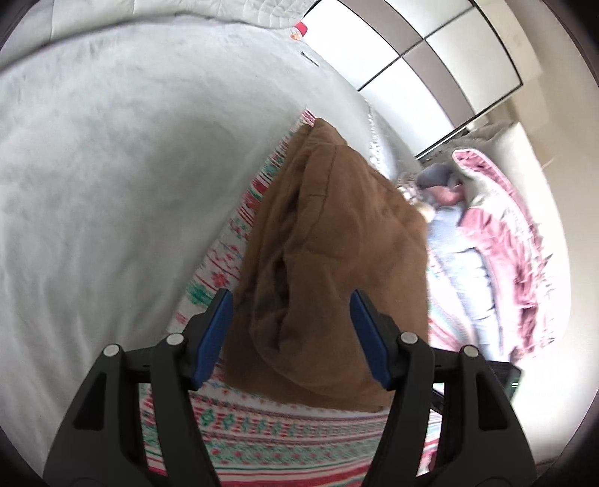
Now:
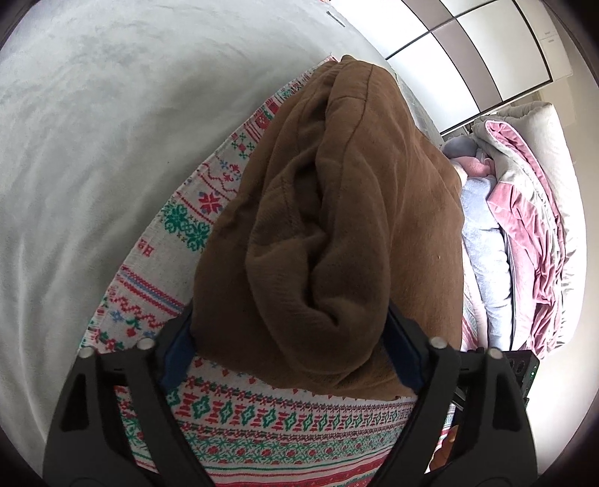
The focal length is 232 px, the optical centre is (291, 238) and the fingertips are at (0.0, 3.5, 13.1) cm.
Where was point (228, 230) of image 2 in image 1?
[240, 306]
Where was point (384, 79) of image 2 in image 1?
[346, 161]
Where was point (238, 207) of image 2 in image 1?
[244, 291]
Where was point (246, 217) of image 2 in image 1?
[249, 297]
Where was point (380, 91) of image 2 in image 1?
[340, 180]
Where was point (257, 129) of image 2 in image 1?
[247, 211]
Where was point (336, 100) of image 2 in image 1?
[304, 199]
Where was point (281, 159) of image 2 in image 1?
[267, 254]
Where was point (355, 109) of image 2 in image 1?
[316, 208]
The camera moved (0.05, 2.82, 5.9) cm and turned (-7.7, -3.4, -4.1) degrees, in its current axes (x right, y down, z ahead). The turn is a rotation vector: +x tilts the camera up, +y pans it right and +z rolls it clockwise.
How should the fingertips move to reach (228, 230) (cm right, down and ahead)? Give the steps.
In image 1: (240, 306)
Lens distortion: too large to triangulate
Depth by eye ≈ 11.2 cm
Right of the camera = (x - centre x) · depth / focal length = (228 - 291) · 11.2 / 232 = -3.0 cm
Down from the camera = (y - centre y) · depth / focal length = (230 - 238) · 11.2 / 232 = -0.4 cm
Offset = (right, down, depth) - fingertips = (-3.0, -0.4, 11.2) - (0.0, 3.5, 13.1) = (-3.0, -3.9, -1.9) cm
Would the fingertips close on that exact spot? no
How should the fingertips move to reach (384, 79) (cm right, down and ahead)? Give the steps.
In image 1: (346, 161)
Lens distortion: too large to triangulate
Depth by eye ≈ 13.7 cm
Right of the camera ≈ 7.2 cm
Down from the camera ≈ -12.3 cm
Offset = (right, down, depth) - fingertips = (7.2, -12.3, 13.7) - (0.0, 3.5, 13.1) = (7.2, -15.8, 0.6) cm
Would the fingertips close on that exact spot? no
